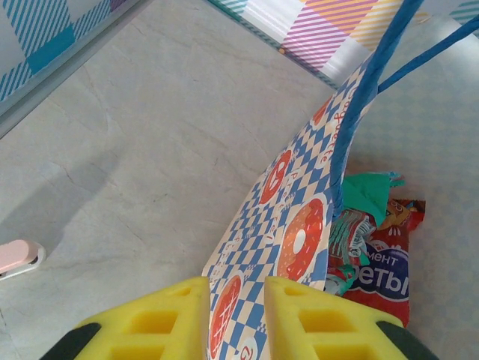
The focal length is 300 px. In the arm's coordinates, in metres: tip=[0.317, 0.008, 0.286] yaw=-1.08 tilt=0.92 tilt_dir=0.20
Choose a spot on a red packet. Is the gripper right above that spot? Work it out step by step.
Red packet: at (385, 274)
Spot straight below the gripper: (152, 305)
Gap right in the image ≈ 0.198 m
Gap up in the image ≈ 0.025 m
Image right, in the arm's axes = (cos(yaw), sin(yaw)) = (cos(-1.08), sin(-1.08)) = (0.471, -0.882)
Image up, in the arm's axes = (-sin(yaw), cos(yaw)) = (0.882, 0.471)
Move = gap right × image right + gap up × image up = 0.198 × (0.471, -0.882) + 0.025 × (0.882, 0.471) = (0.115, -0.163) m
Target = tip + move = (0.317, 0.008) + (0.115, -0.163) = (0.432, -0.155) m
Distance to move = √(0.115² + (-0.163)²) = 0.199 m
Lined up (within 0.02 m)? 0.199 ≥ 0.02, so no
